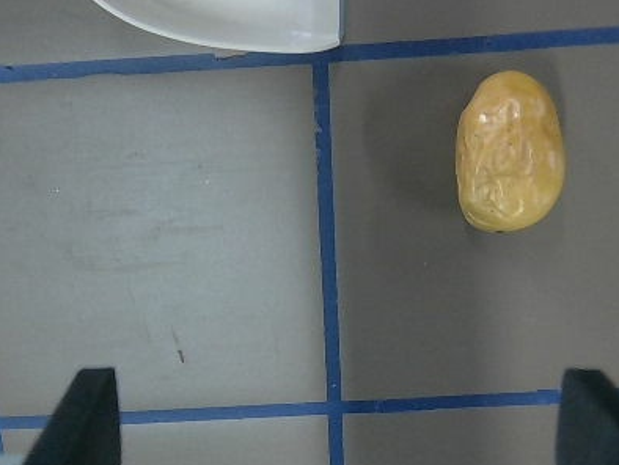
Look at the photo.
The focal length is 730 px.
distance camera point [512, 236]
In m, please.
0.457 metres
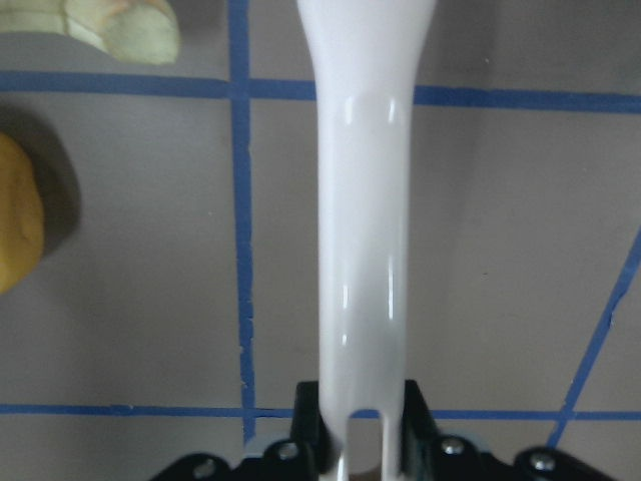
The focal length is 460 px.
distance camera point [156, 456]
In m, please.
0.374 metres
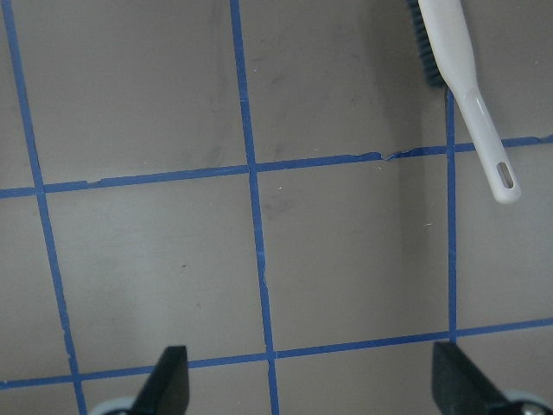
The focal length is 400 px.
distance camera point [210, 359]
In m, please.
0.506 metres
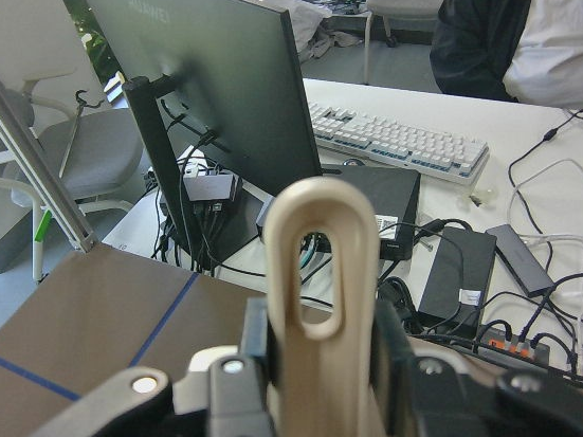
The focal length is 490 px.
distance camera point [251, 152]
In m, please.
0.745 metres
